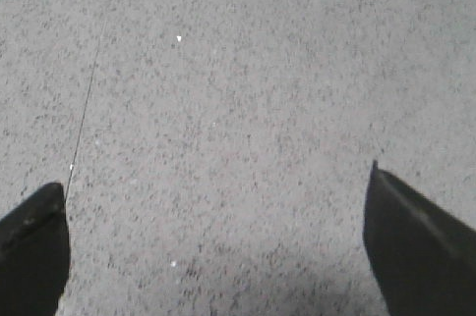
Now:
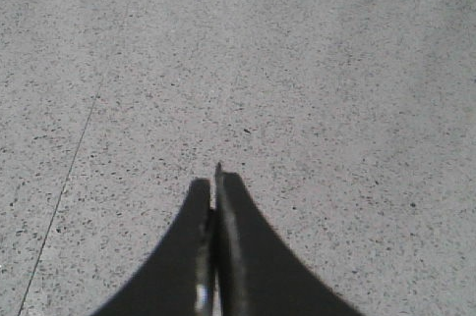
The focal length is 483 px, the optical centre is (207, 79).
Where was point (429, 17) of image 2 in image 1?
out of view
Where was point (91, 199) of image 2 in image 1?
[99, 185]
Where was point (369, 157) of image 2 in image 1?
[375, 123]
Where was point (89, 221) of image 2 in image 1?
[99, 209]
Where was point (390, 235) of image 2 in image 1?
hidden
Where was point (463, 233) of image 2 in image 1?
[464, 204]
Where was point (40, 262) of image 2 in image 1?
hidden
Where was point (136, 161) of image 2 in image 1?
[140, 140]
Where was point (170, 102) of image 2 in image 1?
[172, 68]
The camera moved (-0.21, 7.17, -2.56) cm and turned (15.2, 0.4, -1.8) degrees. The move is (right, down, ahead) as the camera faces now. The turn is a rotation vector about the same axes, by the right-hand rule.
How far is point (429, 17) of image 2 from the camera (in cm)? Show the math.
Match in image 1: out of view, so can't triangulate
Depth ≈ 52.9 cm
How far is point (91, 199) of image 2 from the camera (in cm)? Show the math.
Match in image 1: (99, 185)
Lens distortion: small
Corrected for the turn = (99, 185) rotated by (-15.2, -0.4, 1.8) degrees = (79, 328)
Shift in y = 328 − 199 = 129 px
Pixels from centre = 328 − 79 = 249 px
Depth = (focal length × move down − pixels from centre × move ahead) / shift = (483 × 7.17 − 249 × (-2.56)) / 129 = (3463.11 − (-637.44)) / 129 = 4100.55 / 129 = 31.8 cm
